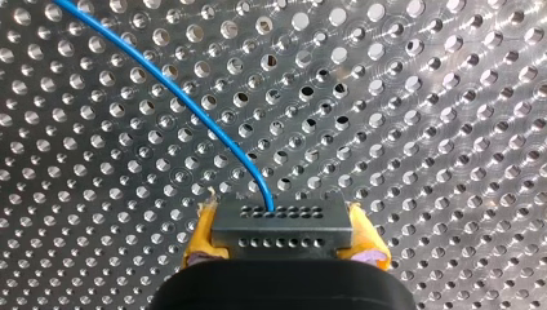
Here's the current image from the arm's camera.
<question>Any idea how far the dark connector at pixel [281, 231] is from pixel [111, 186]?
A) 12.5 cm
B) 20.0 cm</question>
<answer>B)</answer>
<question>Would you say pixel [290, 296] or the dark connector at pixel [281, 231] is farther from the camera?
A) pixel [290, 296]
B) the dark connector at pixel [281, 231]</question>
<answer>B)</answer>
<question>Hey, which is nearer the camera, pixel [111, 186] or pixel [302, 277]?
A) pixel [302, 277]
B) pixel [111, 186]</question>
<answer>A)</answer>
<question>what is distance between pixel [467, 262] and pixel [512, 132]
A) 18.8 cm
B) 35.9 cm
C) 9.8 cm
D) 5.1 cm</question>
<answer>C)</answer>
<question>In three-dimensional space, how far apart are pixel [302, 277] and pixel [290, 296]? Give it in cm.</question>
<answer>0.6 cm</answer>
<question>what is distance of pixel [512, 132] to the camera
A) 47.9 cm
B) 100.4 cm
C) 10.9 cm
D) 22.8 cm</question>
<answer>D)</answer>
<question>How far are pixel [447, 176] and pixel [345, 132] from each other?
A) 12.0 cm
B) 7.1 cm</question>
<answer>B)</answer>
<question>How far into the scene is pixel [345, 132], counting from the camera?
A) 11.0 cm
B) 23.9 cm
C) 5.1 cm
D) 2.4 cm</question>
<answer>B)</answer>
